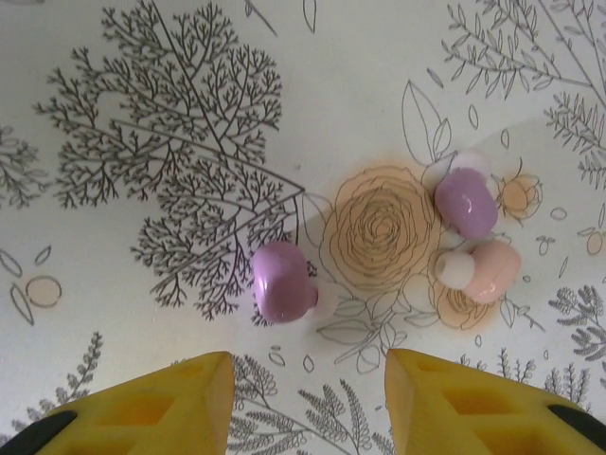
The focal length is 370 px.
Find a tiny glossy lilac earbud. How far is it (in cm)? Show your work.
Pixel: (282, 281)
Edges: (267, 244), (295, 319)
Size in pixels = √((295 - 267)² + (319 - 244)²) = 80 px
True size ≈ 2.1 cm
Distance from the camera = focal length × true size / size in pixels = 370 × 2.1 / 80 = 9.7 cm
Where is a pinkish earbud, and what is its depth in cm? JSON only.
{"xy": [492, 268], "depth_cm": 11.4}
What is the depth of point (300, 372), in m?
0.111
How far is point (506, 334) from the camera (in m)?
0.138
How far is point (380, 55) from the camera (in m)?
0.105
